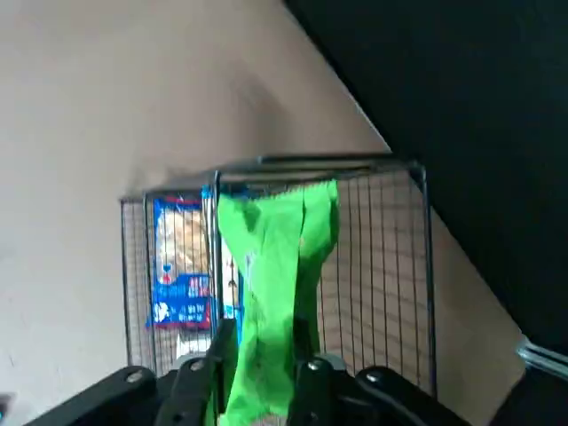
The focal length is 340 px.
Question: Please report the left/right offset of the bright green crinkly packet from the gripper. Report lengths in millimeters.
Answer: right by 7

